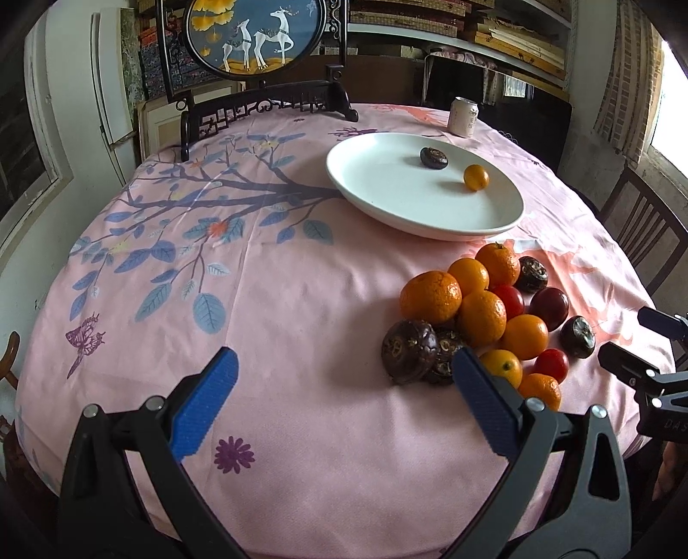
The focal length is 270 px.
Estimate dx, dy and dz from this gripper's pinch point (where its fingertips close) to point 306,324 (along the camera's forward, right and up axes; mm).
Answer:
(59, -27, -2)

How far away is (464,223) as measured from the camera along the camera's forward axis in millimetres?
269

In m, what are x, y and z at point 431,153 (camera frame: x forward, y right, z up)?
(0.343, 0.128, 0.175)

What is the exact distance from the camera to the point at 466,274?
7.48 inches

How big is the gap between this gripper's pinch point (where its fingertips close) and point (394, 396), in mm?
59

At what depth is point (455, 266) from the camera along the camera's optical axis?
0.198 metres

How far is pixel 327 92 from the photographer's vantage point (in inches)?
20.39

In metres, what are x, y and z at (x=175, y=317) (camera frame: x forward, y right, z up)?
(0.184, -0.139, -0.036)

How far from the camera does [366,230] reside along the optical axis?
26.0 centimetres

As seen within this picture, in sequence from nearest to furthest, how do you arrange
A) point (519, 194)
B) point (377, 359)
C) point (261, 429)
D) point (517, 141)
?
point (261, 429) → point (377, 359) → point (519, 194) → point (517, 141)

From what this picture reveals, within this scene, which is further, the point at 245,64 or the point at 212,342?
the point at 245,64

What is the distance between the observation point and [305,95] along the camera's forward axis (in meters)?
0.503

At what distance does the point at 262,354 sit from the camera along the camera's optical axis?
17.0cm

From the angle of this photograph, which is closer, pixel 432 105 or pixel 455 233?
pixel 455 233

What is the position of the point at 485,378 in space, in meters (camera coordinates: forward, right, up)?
(0.081, 0.052, -0.039)

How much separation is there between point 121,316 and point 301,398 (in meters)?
0.186

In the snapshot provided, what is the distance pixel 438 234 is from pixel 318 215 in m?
0.126

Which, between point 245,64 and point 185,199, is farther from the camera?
point 245,64

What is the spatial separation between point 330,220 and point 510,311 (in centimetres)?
19.2

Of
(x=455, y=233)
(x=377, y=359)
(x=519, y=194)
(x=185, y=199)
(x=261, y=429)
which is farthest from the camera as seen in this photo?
(x=185, y=199)

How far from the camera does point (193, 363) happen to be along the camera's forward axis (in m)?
0.160

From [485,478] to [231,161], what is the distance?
0.493 meters

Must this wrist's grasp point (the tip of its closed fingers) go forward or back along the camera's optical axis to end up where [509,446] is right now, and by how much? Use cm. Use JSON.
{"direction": "back", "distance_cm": 7.6}

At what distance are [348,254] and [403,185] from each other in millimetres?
142

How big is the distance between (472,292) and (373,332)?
0.082 metres

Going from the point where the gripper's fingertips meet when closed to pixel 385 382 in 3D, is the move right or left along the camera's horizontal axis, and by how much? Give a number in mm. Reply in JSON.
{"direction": "right", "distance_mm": 27}

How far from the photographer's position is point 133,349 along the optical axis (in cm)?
15.8
